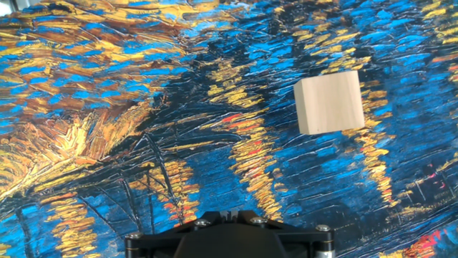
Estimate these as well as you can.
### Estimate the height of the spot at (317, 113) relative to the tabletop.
Its height is 5.8 cm.

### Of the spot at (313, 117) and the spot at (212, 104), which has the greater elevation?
The spot at (313, 117) is higher.

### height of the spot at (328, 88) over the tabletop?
It's 5.8 cm up.

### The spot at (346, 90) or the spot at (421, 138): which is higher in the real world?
It's the spot at (346, 90).

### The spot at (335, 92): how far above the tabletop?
It's 5.8 cm up.

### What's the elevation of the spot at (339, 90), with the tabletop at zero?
It's 5.8 cm up.

